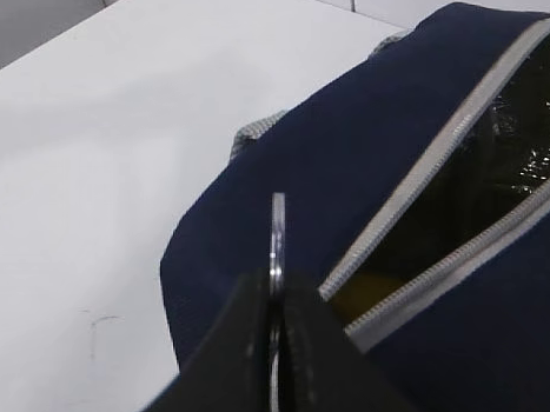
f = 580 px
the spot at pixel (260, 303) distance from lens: 0.101 m
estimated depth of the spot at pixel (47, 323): 0.454 m
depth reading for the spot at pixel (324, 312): 0.098 m
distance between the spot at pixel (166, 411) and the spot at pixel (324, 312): 0.034 m
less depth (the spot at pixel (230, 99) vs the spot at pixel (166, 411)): the spot at pixel (166, 411)
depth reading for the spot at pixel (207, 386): 0.078 m
